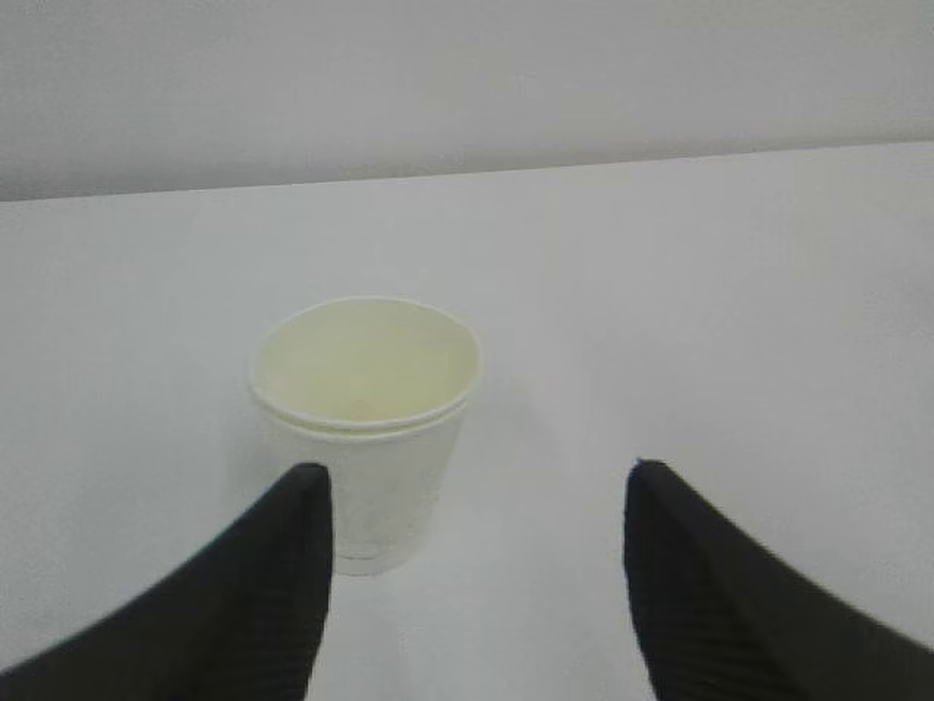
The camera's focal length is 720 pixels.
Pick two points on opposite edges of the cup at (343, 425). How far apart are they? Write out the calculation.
True size ~ 6.8 cm
Endpoints: (252, 395), (446, 460)
Size in the image = sqrt((446 - 252)**2 + (460 - 395)**2) = 205 px
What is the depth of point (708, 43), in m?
0.545
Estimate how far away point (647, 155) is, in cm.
60.9
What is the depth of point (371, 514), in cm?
24.5
